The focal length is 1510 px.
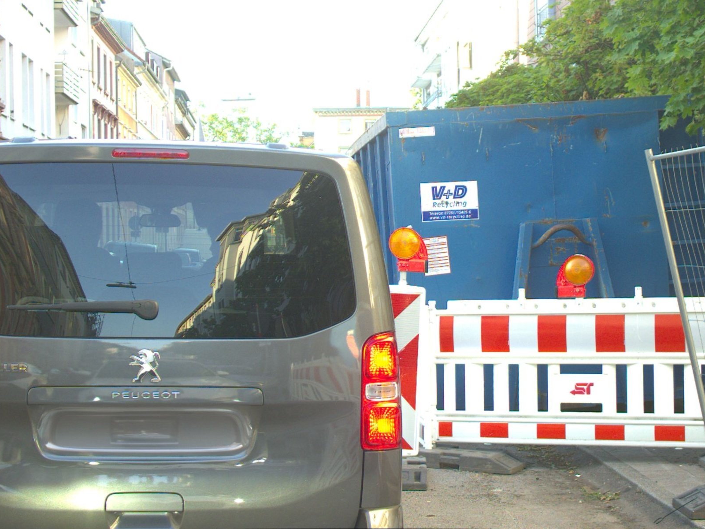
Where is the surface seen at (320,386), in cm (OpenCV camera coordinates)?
(-11, 41, 507)

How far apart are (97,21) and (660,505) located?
51618mm

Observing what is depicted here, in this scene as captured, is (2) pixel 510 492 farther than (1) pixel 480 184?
No

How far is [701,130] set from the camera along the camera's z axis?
38.3 feet

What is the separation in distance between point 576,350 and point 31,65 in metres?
34.3

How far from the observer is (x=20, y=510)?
16.3 feet

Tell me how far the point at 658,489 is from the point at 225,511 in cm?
492

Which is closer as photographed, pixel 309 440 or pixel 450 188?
pixel 309 440

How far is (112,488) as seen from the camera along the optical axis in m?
5.00

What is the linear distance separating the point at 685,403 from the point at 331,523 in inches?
285

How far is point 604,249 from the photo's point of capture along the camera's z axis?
1154 cm

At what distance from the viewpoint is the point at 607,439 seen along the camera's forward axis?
10.1 metres

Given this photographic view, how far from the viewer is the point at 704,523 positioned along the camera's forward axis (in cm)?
803

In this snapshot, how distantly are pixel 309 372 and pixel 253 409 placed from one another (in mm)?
230

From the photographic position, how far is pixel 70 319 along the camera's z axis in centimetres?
501

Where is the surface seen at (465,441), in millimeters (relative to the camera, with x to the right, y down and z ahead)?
(778, 1203, 10378)

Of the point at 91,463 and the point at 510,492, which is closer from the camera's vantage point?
the point at 91,463

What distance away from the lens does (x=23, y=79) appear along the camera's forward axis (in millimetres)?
41019

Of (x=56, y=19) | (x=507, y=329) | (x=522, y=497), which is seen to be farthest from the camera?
(x=56, y=19)

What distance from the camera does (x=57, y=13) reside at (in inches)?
1862

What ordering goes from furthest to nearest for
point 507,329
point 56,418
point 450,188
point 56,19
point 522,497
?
1. point 56,19
2. point 450,188
3. point 507,329
4. point 522,497
5. point 56,418

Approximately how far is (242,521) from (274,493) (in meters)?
0.15

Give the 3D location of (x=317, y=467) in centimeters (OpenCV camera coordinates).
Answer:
(-12, 68, 510)
